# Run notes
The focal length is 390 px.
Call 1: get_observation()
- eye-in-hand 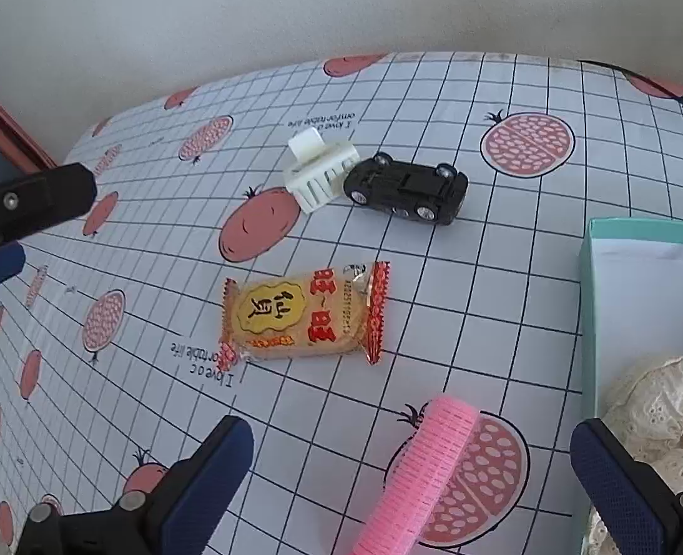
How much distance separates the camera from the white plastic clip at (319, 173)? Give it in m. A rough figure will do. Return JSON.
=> {"estimate_m": 0.24}
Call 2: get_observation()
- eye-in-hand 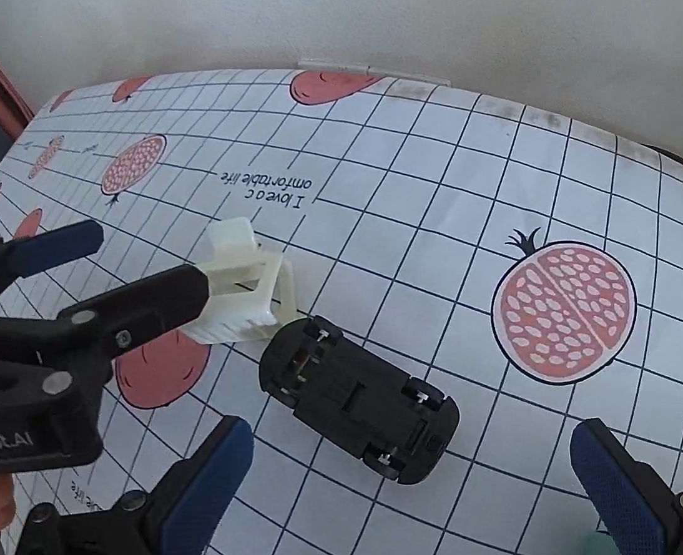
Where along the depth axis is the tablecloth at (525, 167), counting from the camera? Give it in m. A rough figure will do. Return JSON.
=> {"estimate_m": 0.18}
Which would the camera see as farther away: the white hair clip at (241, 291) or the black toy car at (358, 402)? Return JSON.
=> {"estimate": "white hair clip"}
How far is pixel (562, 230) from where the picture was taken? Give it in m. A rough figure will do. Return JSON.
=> {"estimate_m": 0.16}
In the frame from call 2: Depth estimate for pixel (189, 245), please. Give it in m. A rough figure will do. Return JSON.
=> {"estimate_m": 0.21}
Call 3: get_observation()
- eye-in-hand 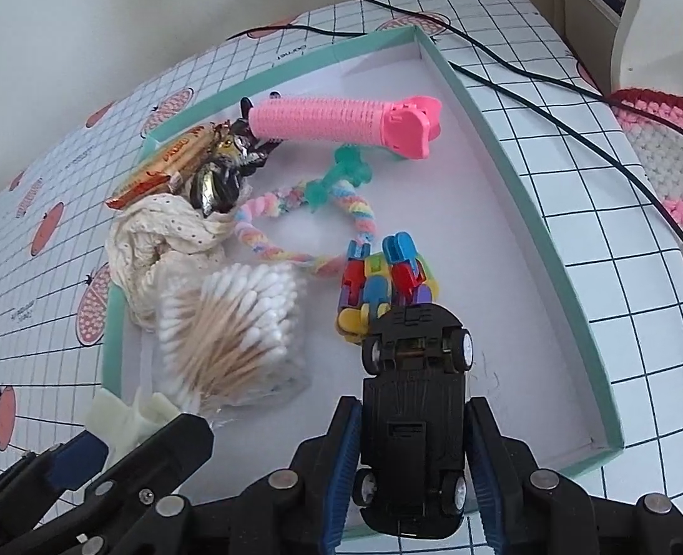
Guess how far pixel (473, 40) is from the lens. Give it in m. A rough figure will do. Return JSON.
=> {"estimate_m": 0.24}
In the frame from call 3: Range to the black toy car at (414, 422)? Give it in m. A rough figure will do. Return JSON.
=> {"estimate_m": 0.10}
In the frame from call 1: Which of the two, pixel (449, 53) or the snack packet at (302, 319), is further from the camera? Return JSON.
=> {"estimate": "pixel (449, 53)"}
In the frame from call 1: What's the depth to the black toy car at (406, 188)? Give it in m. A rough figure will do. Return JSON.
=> {"estimate_m": 0.21}
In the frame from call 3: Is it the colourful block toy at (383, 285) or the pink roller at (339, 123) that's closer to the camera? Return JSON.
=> {"estimate": "colourful block toy"}
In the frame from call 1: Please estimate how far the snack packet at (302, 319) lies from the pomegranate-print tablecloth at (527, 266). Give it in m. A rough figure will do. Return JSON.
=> {"estimate_m": 0.12}
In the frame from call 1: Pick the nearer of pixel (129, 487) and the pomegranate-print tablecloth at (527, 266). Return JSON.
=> {"estimate": "pomegranate-print tablecloth at (527, 266)"}
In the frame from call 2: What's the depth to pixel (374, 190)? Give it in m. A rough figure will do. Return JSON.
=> {"estimate_m": 0.20}
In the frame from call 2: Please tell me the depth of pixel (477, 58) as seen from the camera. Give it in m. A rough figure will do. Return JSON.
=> {"estimate_m": 0.26}
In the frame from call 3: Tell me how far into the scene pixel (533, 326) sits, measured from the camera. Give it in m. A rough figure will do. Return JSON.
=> {"estimate_m": 0.15}
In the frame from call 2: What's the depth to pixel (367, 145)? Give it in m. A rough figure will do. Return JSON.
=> {"estimate_m": 0.21}
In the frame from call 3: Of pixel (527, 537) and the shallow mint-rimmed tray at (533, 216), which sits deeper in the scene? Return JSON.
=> {"estimate": "shallow mint-rimmed tray at (533, 216)"}
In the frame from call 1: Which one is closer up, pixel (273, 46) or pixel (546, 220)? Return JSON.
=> {"estimate": "pixel (546, 220)"}
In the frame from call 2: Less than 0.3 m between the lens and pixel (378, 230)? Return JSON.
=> {"estimate": true}
